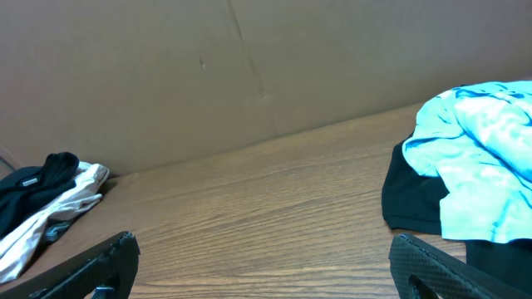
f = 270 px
Please estimate how far the black cloth at column 416, row 203 lies ahead of the gripper tips along its pointing axis.

Looks like 0.188 m.

The gripper needs to line up with the black cloth at column 416, row 203; what side-to-side move does that take?

Looks like 0.178 m to the right.

Work out how far the gripper fingertips are from the tee at column 481, row 158.

Estimated at 0.361 m.

